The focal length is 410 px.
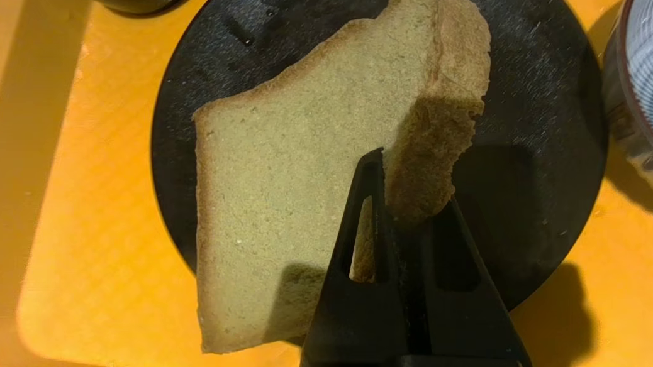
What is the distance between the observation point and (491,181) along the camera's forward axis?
16.3 centimetres

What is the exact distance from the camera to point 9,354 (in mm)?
200

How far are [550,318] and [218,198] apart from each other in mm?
141

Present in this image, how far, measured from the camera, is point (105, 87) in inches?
8.91

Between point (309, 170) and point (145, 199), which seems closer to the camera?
point (309, 170)

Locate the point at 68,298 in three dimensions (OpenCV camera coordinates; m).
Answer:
(-0.124, 0.056, 0.205)

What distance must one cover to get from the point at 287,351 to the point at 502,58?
15.8cm

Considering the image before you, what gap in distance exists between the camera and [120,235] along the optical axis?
0.681 ft

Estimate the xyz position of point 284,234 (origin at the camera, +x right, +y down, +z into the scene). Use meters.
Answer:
(-0.014, 0.017, 0.139)

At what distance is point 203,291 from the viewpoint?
148 mm

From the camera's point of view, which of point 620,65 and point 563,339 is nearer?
point 620,65

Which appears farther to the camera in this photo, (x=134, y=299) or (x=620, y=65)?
(x=134, y=299)

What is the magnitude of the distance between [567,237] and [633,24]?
82 mm

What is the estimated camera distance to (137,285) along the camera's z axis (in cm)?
20.0

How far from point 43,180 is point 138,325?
0.092 meters

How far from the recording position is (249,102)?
0.489ft

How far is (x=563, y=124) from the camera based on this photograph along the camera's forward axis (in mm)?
159
